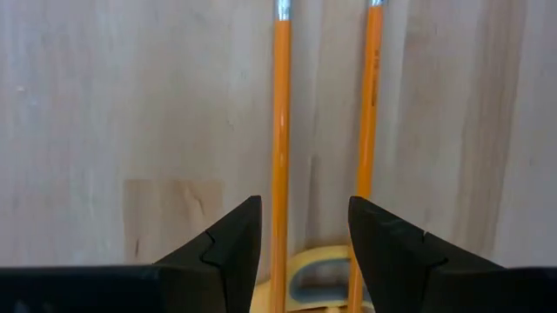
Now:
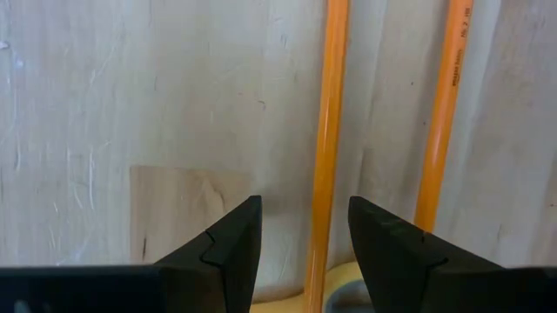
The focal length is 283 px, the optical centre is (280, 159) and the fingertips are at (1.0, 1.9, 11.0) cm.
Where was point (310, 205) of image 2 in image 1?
[270, 204]
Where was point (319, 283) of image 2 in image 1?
[282, 269]
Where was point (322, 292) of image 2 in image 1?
[285, 277]
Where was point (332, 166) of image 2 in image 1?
[285, 170]
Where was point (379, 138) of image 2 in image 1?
[322, 146]
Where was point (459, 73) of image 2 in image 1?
[375, 96]
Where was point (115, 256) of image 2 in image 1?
[111, 256]
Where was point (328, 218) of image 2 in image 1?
[285, 215]
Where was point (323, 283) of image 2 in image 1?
[285, 270]
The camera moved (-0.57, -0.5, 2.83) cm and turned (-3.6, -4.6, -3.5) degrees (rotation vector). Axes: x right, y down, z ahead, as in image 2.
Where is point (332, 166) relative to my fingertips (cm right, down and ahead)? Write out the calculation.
Same point in image 1: (285, 170)
Lens distortion: small
Without the rotation = (285, 170) rotated by (3.6, 4.6, 3.5) degrees = (308, 153)
Shift in x = 308 - 332 = -24 px
Pixels from centre = 308 - 280 = 28 px
Depth = (focal length * move right - pixels from centre * move ahead) / shift = (283 * (-0.57) - 28 * 2.83) / (-24) = (-161.31 - 79.24) / (-24) = -240.55 / (-24) = 10.0 cm
Right of the camera = (x - centre x) * depth / focal length = (332 - 280) * 10.0 / 283 = 1.8 cm
Down from the camera = (y - centre y) * depth / focal length = (166 - 159) * 10.0 / 283 = 0.2 cm
Offset = (right, down, depth) - fingertips = (1.8, 0.2, 10.0) - (1.0, 1.9, 11.0) = (0.8, -1.7, -1.0) cm
Between the fingers? no
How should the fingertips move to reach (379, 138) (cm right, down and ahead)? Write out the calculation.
Same point in image 1: (322, 146)
Lens distortion: small
Without the rotation = (322, 146) rotated by (3.6, 4.6, 3.5) degrees = (347, 131)
Shift in x = 347 - 379 = -32 px
Pixels from centre = 347 - 280 = 67 px
Depth = (focal length * move right - pixels from centre * move ahead) / shift = (283 * (-0.57) - 67 * 2.83) / (-32) = (-161.31 - 189.61) / (-32) = -350.92 / (-32) = 11.0 cm
Right of the camera = (x - centre x) * depth / focal length = (379 - 280) * 11.0 / 283 = 3.8 cm
Down from the camera = (y - centre y) * depth / focal length = (138 - 159) * 11.0 / 283 = -0.8 cm
Offset = (right, down, depth) - fingertips = (3.8, -0.8, 11.0) - (1.0, 1.9, 11.0) = (2.8, -2.7, 0.0) cm
Between the fingers? no
